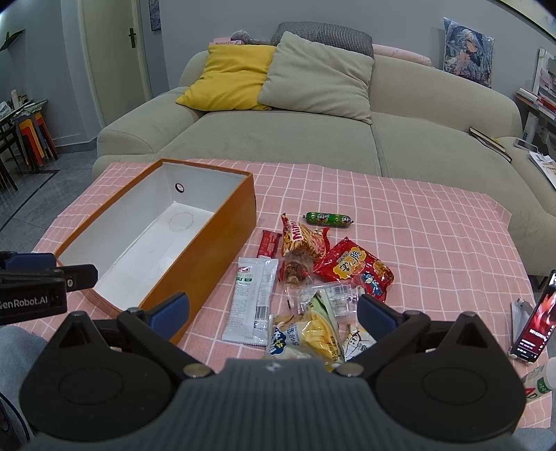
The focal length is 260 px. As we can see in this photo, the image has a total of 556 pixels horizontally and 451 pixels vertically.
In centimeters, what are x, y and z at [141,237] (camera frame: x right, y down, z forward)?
(-26.3, 0.7, 46.7)

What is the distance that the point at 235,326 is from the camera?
13.16 inches

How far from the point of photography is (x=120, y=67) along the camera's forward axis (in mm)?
1862

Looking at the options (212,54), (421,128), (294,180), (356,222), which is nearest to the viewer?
(356,222)

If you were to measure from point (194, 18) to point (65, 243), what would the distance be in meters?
1.484

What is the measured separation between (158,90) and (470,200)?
2.988 m

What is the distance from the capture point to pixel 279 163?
66.9 cm

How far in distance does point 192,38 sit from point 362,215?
146.0 centimetres

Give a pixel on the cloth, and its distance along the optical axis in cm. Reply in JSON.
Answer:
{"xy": [434, 236], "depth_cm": 45.7}

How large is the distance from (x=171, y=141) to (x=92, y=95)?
5.599ft

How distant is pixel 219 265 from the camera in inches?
15.22

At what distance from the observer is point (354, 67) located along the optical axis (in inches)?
35.34

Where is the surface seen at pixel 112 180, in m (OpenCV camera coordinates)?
(-0.467, -0.154, 0.633)

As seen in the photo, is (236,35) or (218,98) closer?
(218,98)

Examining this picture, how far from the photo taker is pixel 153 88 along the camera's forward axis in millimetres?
2364

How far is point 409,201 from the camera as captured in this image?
0.542 meters

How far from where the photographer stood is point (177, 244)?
456 millimetres
